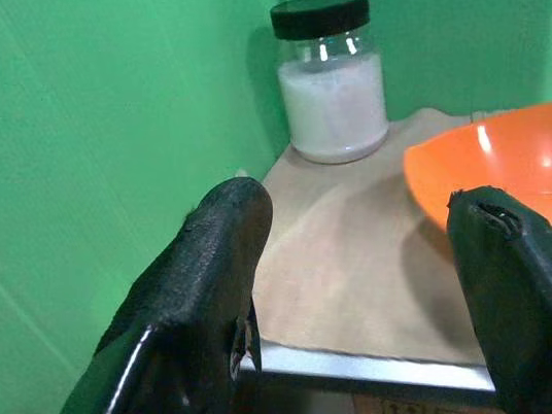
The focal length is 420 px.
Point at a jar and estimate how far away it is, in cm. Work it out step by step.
Location: (329, 66)
Edge pixels: (281, 88), (380, 68)
Span in the image = sqrt((380 - 281)^2 + (88 - 68)^2) = 101 px
Actual span ≈ 10.2 cm
Distance = focal length * actual span / span in the image = 420 * 10.2 / 101 = 42.4 cm
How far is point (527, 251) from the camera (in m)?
0.069
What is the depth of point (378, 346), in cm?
25.1
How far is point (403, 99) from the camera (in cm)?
49.8
